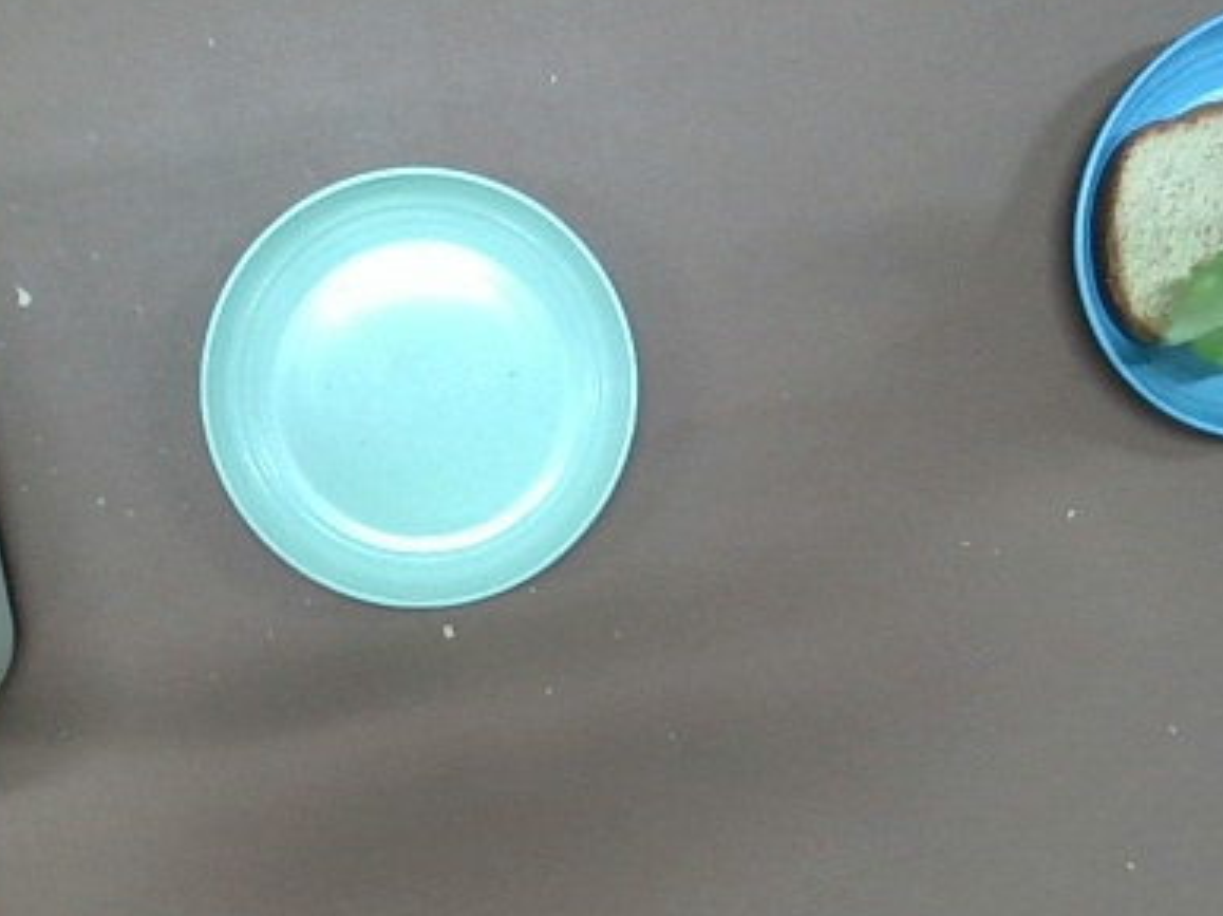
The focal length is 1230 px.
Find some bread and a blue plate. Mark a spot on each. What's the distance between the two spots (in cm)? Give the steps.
Bread: pixel (1205, 179), depth ≈ 56.2 cm
Blue plate: pixel (416, 359), depth ≈ 57.3 cm
Offset in the image plane ≈ 37.4 cm
Depth offset = 57.3 − 56.2 = 1.1 cm
Straight-line distance = √(offset in the image plane² + depth offset²) = √(37.4² + 1.1²) = 37.4 cm
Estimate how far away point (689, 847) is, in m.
0.628
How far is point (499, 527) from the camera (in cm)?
58.6
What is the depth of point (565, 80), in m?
0.561
